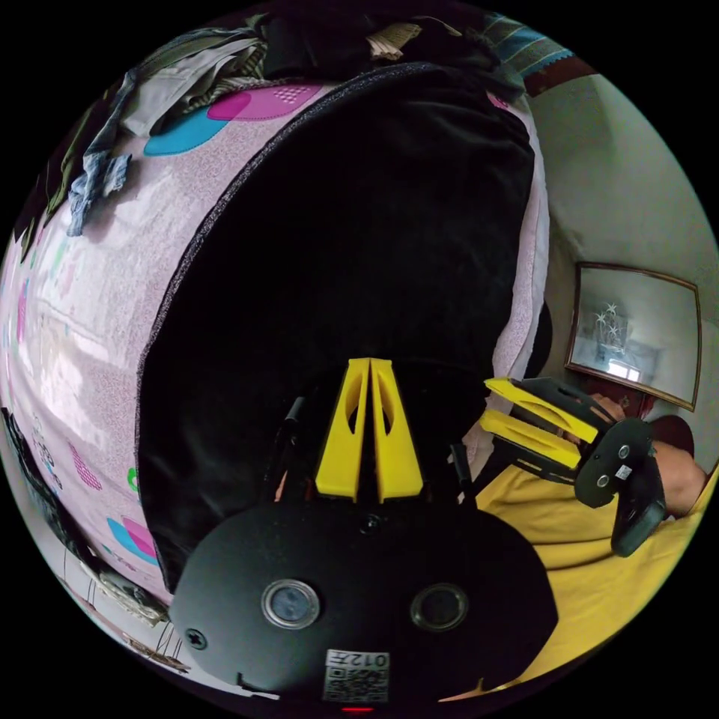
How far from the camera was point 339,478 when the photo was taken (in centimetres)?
6.5

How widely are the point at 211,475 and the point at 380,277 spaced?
0.200 metres

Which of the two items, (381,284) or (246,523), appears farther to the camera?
(381,284)

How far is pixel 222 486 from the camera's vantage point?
0.428 ft

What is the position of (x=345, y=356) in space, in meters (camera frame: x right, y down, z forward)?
(-0.012, -0.008, 0.145)

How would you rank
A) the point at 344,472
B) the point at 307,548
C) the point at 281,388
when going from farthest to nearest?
the point at 281,388 > the point at 344,472 > the point at 307,548

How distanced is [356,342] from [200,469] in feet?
0.524

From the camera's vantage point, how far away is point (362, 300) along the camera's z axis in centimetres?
14.3

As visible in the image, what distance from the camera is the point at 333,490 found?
0.062 meters

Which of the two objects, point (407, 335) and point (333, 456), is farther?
point (407, 335)

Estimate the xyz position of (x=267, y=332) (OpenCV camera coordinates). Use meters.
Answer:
(-0.062, -0.023, 0.128)

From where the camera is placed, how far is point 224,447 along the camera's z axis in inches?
5.08

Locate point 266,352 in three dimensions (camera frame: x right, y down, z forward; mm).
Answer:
(-63, -10, 129)

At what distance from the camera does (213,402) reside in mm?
124

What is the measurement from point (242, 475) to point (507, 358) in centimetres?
26.6

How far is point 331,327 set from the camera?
13.9cm

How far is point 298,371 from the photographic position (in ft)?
0.452

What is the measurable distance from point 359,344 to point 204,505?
0.193 m

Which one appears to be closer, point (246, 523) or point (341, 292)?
point (246, 523)

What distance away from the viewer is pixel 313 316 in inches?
5.33

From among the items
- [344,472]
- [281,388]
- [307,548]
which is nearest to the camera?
[307,548]

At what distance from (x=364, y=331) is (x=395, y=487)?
10.6 centimetres
